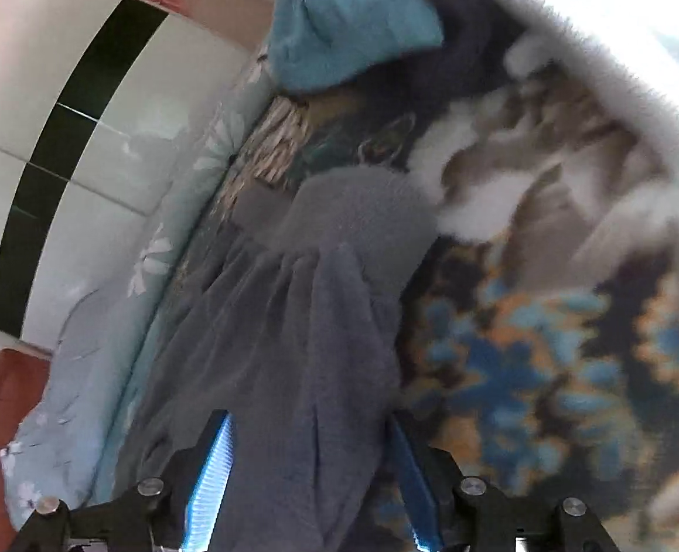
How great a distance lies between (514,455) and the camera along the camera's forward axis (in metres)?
0.091

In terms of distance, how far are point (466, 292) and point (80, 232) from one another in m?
2.052

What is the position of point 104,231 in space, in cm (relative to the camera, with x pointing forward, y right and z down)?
(163.5, -125.0, -28.4)

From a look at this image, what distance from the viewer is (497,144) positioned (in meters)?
0.147

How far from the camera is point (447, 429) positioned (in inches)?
4.41

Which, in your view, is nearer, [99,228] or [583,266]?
[583,266]

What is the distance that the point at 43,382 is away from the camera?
4.394ft

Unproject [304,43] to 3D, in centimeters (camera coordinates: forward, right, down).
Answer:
(17.7, -1.7, -13.6)

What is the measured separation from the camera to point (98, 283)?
5.584 feet

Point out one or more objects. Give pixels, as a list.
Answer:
- light blue flowered quilt (105, 334)

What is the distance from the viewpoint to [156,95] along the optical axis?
150.6 cm

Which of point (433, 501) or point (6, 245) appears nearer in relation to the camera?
point (433, 501)

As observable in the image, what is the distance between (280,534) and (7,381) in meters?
1.989

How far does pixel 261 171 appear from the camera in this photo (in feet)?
1.395

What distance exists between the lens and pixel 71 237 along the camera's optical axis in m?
1.555

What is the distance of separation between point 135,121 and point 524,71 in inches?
75.07

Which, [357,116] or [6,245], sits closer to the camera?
[357,116]

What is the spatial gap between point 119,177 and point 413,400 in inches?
76.70
